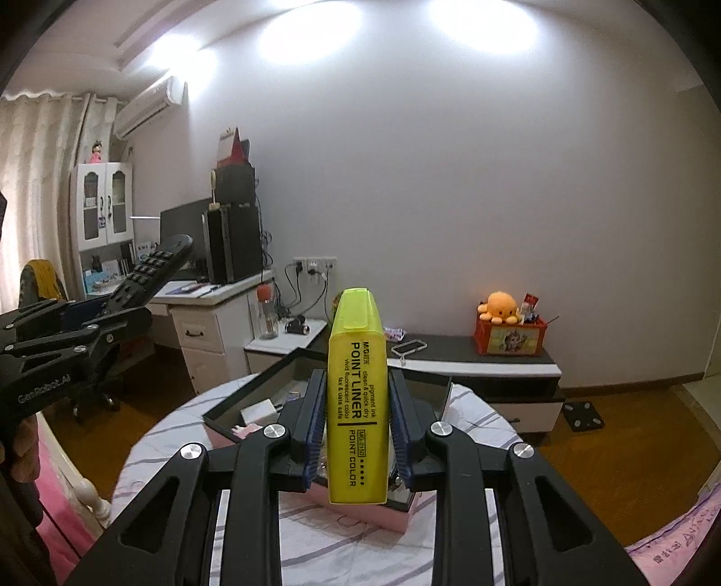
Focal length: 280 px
Prompt: How far from the camera would you say the spot at (253, 243) is?
A) 1.4 metres
B) 2.3 metres
C) 3.8 metres
Response: A) 1.4 metres

Prompt: depth of the spot at (466, 382)
A) 1.8 metres
B) 1.1 metres
C) 0.6 metres
D) 2.9 metres
Response: B) 1.1 metres

Prompt: Roughly how far is the spot at (307, 277) from the spot at (426, 243) in the actual scene?
A) 0.7 metres
B) 1.0 metres
C) 1.4 metres
Response: A) 0.7 metres

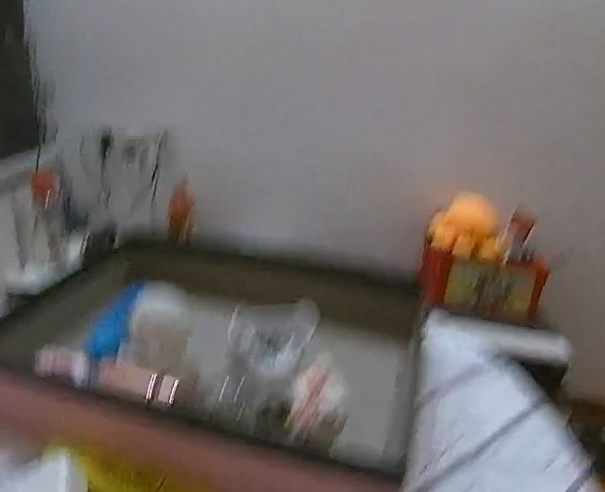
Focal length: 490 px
Prompt: How far from the camera would you say the spot at (299, 50) is?
A) 1.3 metres
B) 0.6 metres
Response: A) 1.3 metres

Prompt: depth of the spot at (65, 317)
A) 0.2 metres
B) 0.4 metres
Response: B) 0.4 metres

Prompt: Roughly how far is the spot at (299, 50) from the spot at (31, 360) in the actual scene?
A) 0.3 metres
B) 0.6 metres
C) 1.2 metres
Response: C) 1.2 metres

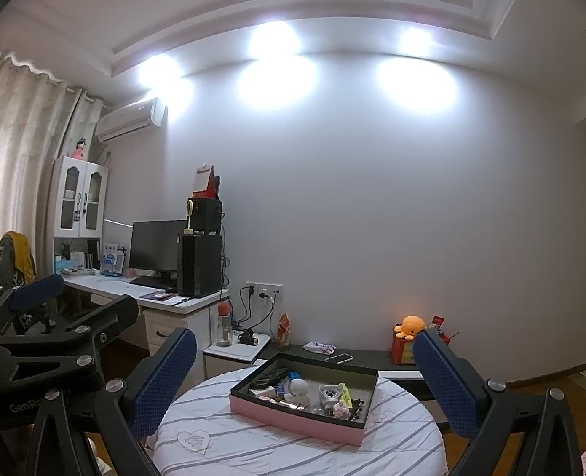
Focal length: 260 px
Prompt: How far from the camera would you say the spot at (477, 95) is?
A) 2.6 metres
B) 0.8 metres
C) 1.4 metres
Response: C) 1.4 metres

Prompt: depth of the spot at (457, 325)
A) 5.5 metres
B) 2.8 metres
C) 1.4 metres
Response: C) 1.4 metres

Prompt: Roughly how far is the spot at (457, 325) from the spot at (327, 429) in the actual scene?
A) 2.9 metres
B) 1.5 metres
Response: B) 1.5 metres

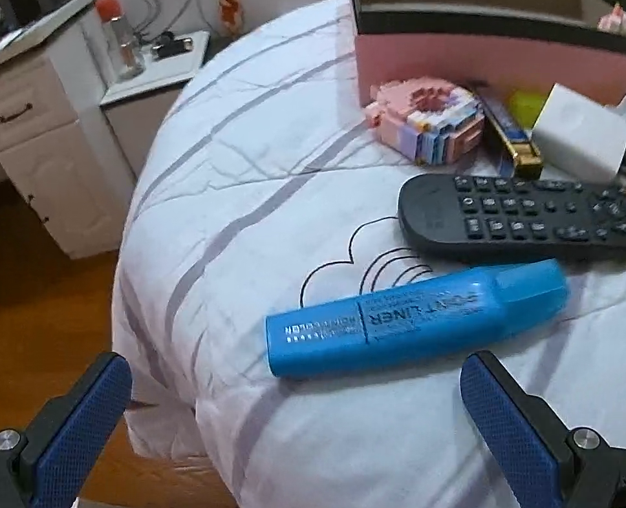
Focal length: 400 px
Prompt: How far from the camera would you say the spot at (138, 8) is?
A) 2.1 metres
B) 4.3 metres
C) 1.1 metres
Response: C) 1.1 metres

Prompt: depth of the spot at (124, 90)
A) 1.5 metres
B) 0.4 metres
C) 0.6 metres
D) 1.0 metres
Response: D) 1.0 metres

Prompt: Roughly how far is the spot at (124, 90) from the spot at (377, 179) in the actual scene?
A) 1.6 metres
B) 1.1 metres
Response: B) 1.1 metres

